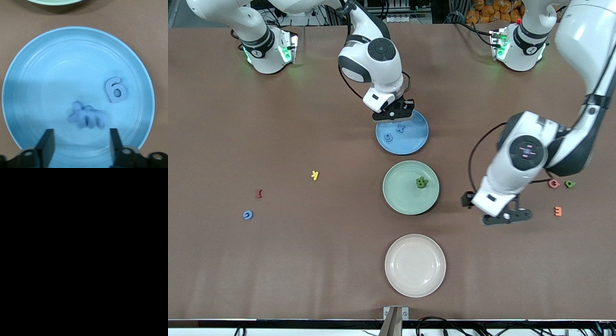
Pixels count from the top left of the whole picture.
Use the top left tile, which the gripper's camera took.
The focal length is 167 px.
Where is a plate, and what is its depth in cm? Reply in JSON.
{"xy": [40, 87], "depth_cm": 23.7}
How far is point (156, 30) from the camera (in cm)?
22.3
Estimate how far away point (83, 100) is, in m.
0.233
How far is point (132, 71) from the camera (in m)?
0.215
